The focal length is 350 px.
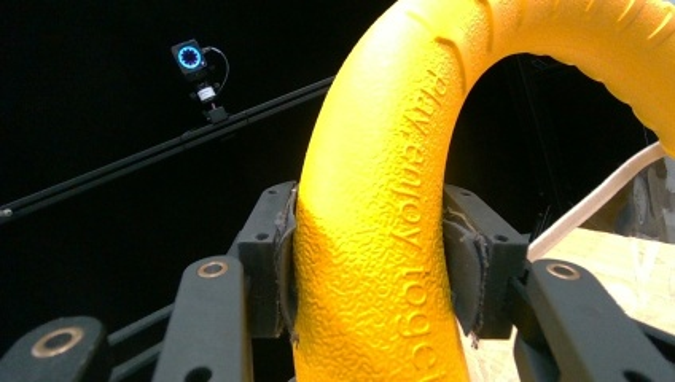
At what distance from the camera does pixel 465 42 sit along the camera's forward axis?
0.276ft

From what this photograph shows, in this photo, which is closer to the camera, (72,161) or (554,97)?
(72,161)

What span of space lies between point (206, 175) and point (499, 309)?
3.280 feet

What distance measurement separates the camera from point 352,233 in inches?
3.07

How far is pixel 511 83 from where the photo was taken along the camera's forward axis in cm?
120.1

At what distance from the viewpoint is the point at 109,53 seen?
2.904 feet

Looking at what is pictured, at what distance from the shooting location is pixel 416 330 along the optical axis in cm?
7.6

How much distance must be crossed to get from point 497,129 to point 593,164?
0.330 m

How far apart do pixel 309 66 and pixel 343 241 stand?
105.6 cm

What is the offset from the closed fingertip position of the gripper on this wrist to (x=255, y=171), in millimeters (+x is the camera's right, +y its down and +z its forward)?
(-251, -64, 919)

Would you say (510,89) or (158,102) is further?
(510,89)

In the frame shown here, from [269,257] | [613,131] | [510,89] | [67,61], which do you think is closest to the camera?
[269,257]

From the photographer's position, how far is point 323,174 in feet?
0.272

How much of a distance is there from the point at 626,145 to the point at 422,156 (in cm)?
135.4

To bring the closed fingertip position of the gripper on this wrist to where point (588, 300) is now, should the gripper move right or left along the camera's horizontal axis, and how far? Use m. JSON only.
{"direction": "right", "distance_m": 0.035}

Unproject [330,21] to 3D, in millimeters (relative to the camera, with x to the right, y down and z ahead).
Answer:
(-20, -521, 1063)

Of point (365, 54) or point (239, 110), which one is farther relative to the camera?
point (239, 110)

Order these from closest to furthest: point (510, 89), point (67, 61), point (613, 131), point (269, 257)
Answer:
point (269, 257)
point (67, 61)
point (613, 131)
point (510, 89)

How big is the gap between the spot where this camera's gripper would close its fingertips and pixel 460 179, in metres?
1.218

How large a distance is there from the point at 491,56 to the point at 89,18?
1.091 meters

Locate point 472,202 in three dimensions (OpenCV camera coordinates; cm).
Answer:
(3.4, 0.3, 8.7)

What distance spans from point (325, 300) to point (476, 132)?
128.9 cm

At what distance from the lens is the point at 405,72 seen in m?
0.081

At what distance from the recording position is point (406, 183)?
7.9cm

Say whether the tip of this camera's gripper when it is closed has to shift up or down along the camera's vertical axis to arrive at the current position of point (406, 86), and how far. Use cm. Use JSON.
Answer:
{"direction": "up", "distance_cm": 3.1}

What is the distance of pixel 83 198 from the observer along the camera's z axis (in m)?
0.887

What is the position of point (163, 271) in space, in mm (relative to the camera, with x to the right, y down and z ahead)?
(-490, 228, 973)
